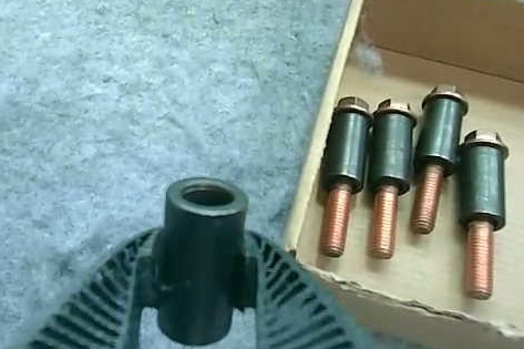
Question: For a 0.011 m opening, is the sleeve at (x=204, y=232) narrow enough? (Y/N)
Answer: N.

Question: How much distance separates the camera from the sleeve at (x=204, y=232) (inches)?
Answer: It's 4.4 in away.

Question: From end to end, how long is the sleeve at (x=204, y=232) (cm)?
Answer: Around 4.1 cm long.

